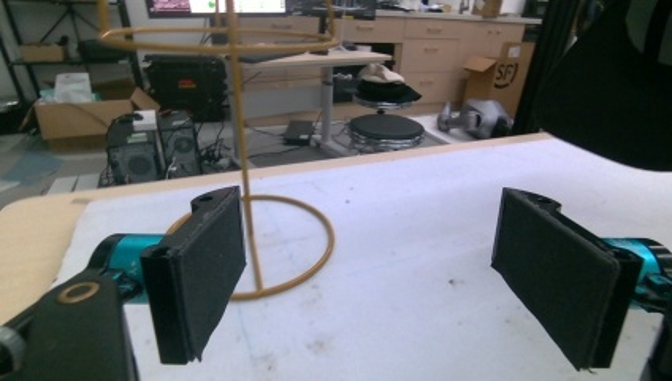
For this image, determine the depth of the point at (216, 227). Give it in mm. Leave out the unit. 80
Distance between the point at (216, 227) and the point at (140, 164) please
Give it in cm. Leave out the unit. 145.7
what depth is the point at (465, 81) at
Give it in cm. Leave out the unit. 314.9
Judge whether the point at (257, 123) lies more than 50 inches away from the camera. Yep.
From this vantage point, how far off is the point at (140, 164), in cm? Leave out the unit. 133.5
